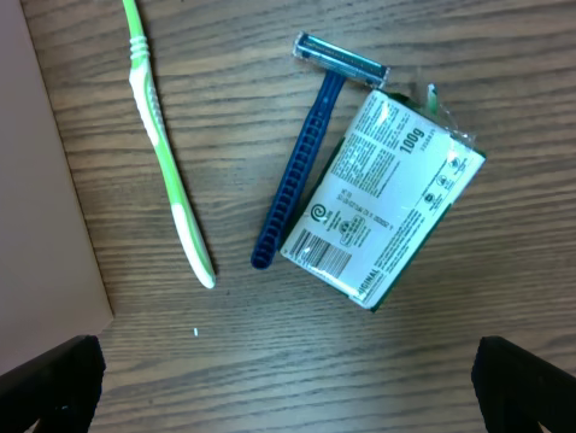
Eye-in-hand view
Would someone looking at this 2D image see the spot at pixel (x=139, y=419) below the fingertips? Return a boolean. True.
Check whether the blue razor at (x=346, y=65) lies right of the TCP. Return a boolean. True
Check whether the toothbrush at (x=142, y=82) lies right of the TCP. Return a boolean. False
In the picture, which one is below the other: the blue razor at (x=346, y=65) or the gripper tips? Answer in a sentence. The gripper tips appear below the blue razor at (x=346, y=65) in the picture.
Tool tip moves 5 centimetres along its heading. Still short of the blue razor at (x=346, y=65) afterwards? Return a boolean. True
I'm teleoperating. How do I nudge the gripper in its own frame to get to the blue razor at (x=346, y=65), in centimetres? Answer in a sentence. Using the gripper's own axes, the move from the fingertips to the blue razor at (x=346, y=65) is 2.8 centimetres to the right, 6.0 centimetres up and 11.2 centimetres forward.
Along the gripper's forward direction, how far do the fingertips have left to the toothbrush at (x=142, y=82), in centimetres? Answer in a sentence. Ignoring sideways offset, the toothbrush at (x=142, y=82) is ahead of the fingertips along the tool axis by 12.7 centimetres.
